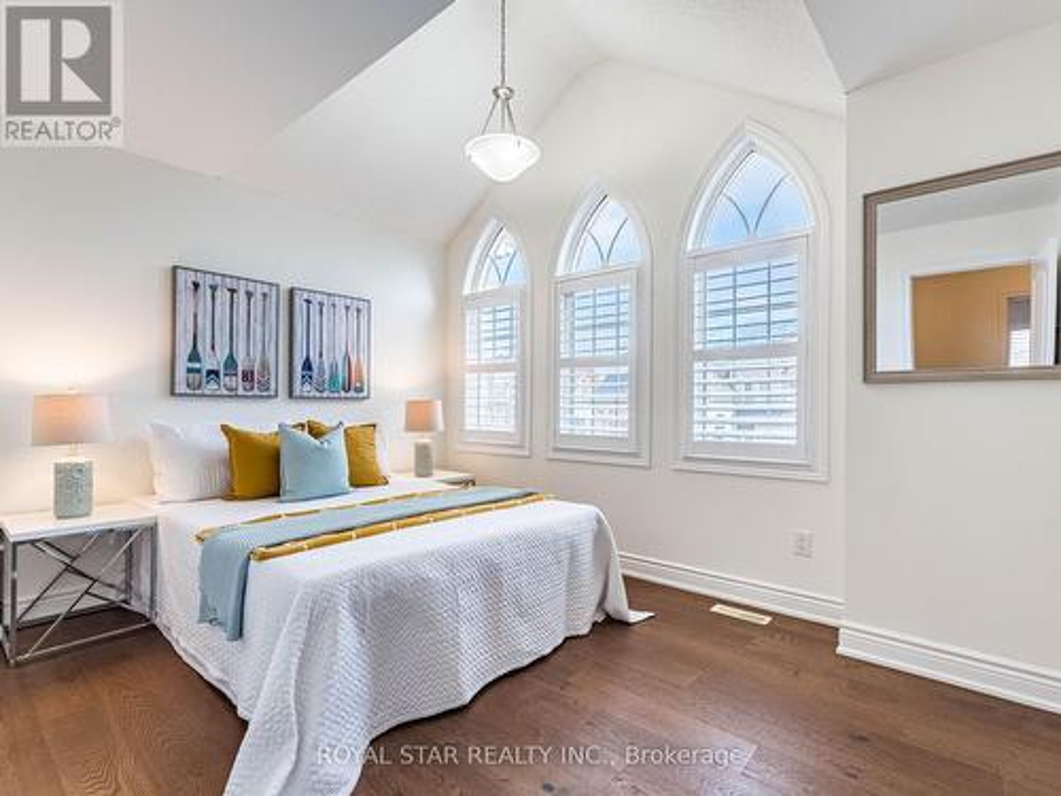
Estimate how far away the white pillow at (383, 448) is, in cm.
368.2
